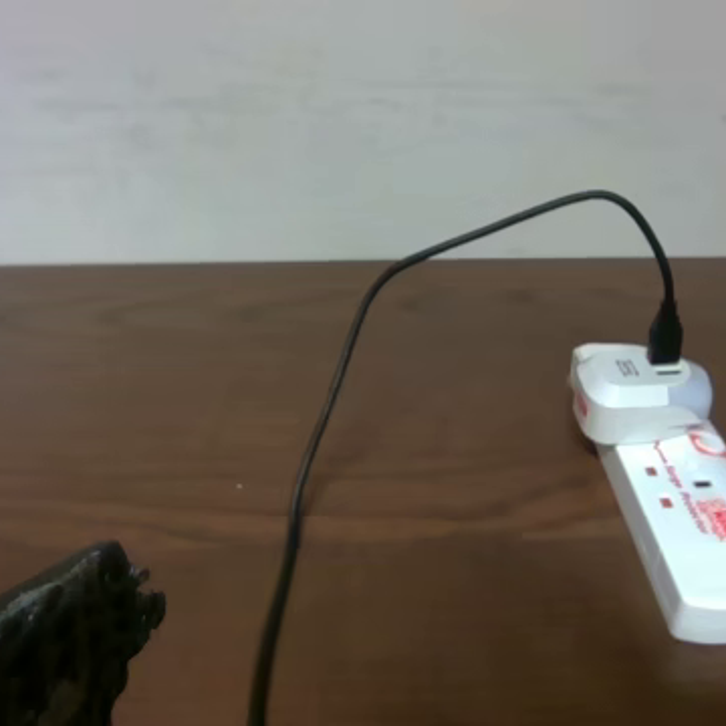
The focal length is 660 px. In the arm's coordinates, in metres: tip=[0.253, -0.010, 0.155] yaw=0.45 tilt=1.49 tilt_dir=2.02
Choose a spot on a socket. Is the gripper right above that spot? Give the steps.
Socket: pixel (690, 513)
Where the gripper would land: below the image
Offset right in the image ≈ 0.110 m
Offset up in the image ≈ 0.165 m
Image right, in the arm's axes = (cos(yaw), sin(yaw)) = (cos(0.45), sin(0.45)) = (0.900, 0.435)
Image up, in the arm's axes = (-sin(yaw), cos(yaw)) = (-0.435, 0.900)
Move = offset right × image right + offset up × image up = 0.110 × (0.900, 0.435) + 0.165 × (-0.435, 0.900) = (0.027, 0.196) m
Goal = tip + move = (0.253, -0.010) + (0.027, 0.196) = (0.280, 0.186) m
Distance to move = √(0.027² + 0.196²) = 0.198 m
Lined up (within 0.02 m)? 0.198 ≥ 0.02, so no
